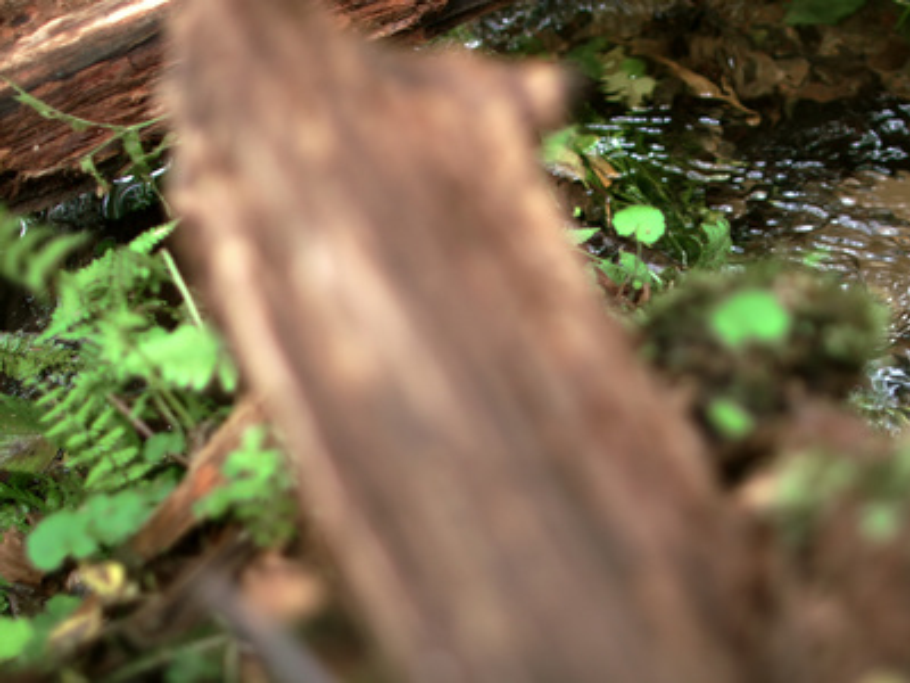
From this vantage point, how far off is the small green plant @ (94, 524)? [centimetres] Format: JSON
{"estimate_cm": 60.8}
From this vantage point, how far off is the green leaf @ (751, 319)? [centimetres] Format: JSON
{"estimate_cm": 49.3}
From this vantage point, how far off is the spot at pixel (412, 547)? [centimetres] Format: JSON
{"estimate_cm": 43.7}
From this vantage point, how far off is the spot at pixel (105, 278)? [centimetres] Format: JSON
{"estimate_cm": 68.8}
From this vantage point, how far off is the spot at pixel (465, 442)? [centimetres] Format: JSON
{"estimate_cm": 43.7}
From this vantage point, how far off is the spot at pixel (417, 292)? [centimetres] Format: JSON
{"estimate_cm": 44.5}
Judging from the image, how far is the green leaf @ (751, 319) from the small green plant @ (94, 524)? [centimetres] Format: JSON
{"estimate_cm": 33.1}
